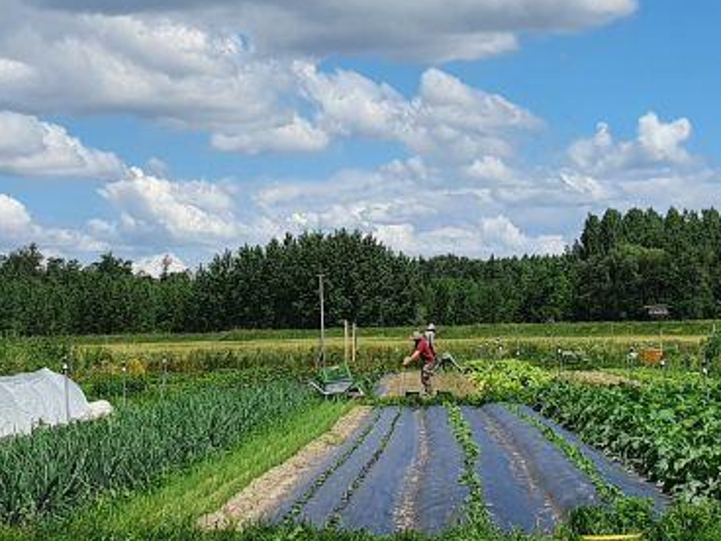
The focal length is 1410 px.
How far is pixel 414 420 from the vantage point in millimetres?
27414

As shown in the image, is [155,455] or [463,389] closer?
[155,455]

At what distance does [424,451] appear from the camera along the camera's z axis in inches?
817

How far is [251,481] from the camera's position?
674 inches

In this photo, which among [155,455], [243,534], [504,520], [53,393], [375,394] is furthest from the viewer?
[375,394]

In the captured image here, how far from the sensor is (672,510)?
1207 centimetres

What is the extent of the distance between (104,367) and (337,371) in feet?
39.0

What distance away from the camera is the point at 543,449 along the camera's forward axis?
68.6ft

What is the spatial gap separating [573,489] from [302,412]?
13.6 meters

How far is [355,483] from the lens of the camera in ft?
56.1

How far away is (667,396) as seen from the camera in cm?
2331

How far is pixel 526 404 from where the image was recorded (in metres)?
31.5

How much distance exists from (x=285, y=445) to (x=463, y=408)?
10.6 m

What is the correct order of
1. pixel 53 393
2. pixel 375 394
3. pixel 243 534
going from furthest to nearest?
pixel 375 394
pixel 53 393
pixel 243 534

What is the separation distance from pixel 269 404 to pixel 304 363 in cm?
2480

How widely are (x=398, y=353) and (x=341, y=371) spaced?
55.5 feet

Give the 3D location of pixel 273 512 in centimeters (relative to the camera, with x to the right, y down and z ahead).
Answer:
(-87, 244, 1454)

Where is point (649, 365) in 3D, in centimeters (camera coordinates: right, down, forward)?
(977, 319, 4769)

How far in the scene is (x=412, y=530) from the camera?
473 inches

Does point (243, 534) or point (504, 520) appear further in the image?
point (504, 520)

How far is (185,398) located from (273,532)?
14.5m

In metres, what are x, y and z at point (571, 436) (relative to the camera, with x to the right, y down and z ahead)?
(3.46, 2.70, 23.26)

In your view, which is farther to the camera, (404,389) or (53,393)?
(404,389)
